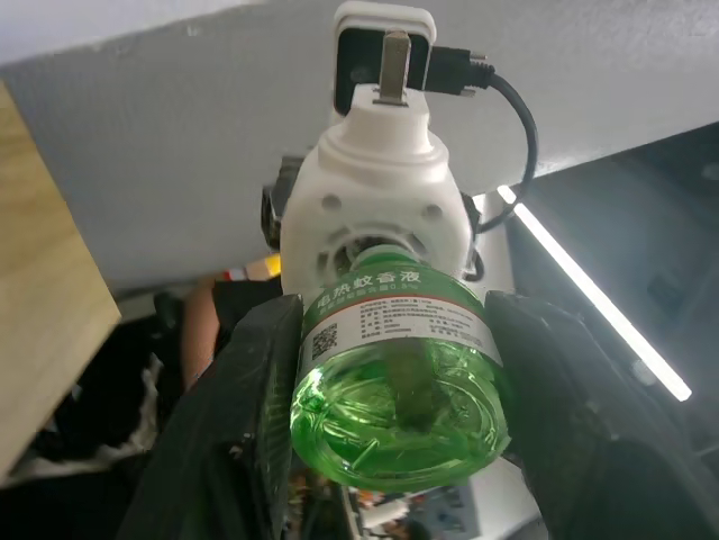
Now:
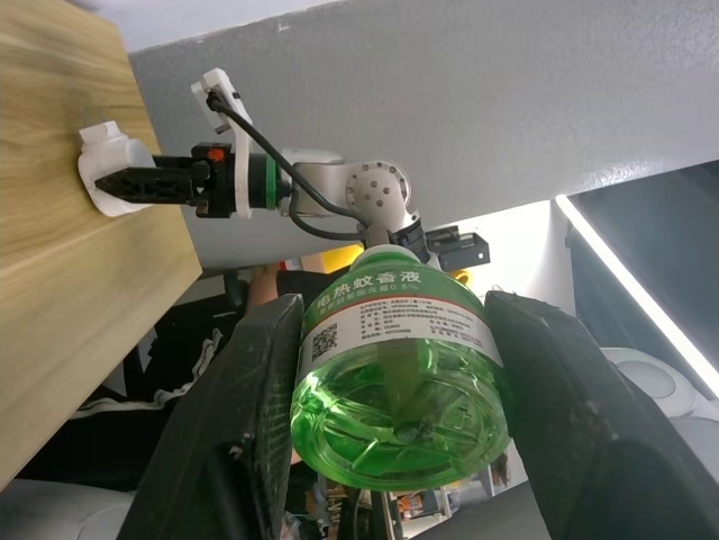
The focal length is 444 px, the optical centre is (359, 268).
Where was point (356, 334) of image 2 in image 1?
moved
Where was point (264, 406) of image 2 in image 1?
on the gripper
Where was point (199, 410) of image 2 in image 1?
on the gripper
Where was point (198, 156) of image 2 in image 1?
moved
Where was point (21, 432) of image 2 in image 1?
out of view
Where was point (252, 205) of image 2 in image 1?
moved
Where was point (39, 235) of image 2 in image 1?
out of view
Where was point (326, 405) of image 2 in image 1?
moved
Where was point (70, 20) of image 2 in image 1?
out of view
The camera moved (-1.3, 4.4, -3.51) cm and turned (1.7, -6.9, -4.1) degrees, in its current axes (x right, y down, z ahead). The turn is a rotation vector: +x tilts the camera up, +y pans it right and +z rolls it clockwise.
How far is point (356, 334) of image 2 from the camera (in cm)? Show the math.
Same point in image 1: it moved, so can't triangulate
Depth ~ 7.6 cm
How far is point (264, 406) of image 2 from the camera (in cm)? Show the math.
Same point in image 1: it moves with the camera, so can't triangulate
Depth ~ 6.1 cm
